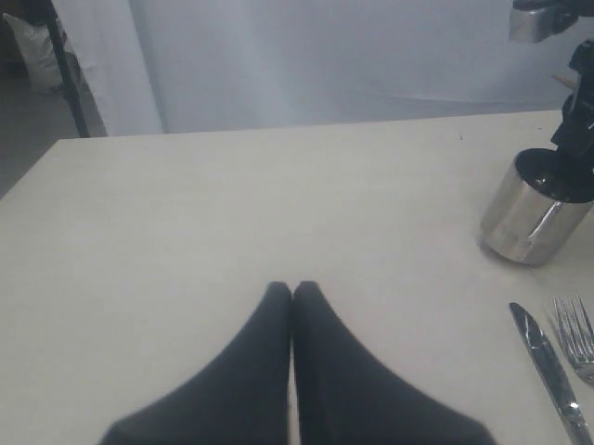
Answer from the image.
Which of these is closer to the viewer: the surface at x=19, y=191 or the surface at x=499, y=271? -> Of the surface at x=19, y=191 and the surface at x=499, y=271, the camera is closer to the surface at x=499, y=271.
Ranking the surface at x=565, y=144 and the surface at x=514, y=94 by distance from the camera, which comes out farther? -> Out of the surface at x=565, y=144 and the surface at x=514, y=94, the one further from the camera is the surface at x=514, y=94.
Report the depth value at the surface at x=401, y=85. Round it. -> In camera coordinates, the surface at x=401, y=85 has a depth of 87 cm.
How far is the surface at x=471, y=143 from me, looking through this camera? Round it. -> The z-distance from the camera to the surface at x=471, y=143 is 61 cm.
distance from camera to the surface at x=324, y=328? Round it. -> The surface at x=324, y=328 lies at roughly 9 cm from the camera.
